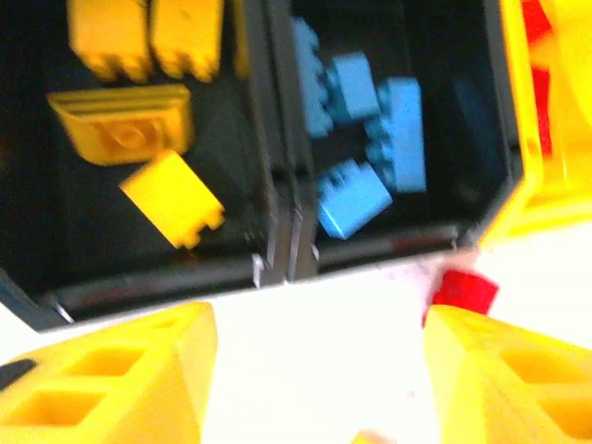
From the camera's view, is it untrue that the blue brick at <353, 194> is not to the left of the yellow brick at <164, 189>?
no

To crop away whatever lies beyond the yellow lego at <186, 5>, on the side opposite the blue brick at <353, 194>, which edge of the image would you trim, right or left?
left

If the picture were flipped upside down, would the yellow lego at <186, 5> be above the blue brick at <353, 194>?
no

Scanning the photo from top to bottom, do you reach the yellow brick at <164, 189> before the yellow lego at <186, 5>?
no

